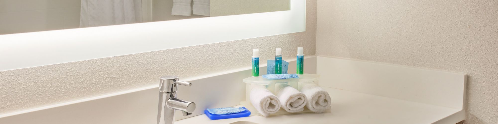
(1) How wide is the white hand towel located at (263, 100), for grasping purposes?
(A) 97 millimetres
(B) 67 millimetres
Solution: B
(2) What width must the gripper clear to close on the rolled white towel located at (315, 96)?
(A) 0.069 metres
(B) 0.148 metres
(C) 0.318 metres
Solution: A
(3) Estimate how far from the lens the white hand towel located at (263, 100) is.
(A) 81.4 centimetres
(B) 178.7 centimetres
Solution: B
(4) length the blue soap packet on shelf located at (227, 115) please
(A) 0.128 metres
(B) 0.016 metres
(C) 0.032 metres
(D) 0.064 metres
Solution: A
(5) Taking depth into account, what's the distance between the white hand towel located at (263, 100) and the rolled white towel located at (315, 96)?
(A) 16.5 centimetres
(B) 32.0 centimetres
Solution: A
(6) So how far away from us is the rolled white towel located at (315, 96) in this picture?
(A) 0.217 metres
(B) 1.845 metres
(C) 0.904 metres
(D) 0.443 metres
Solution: B
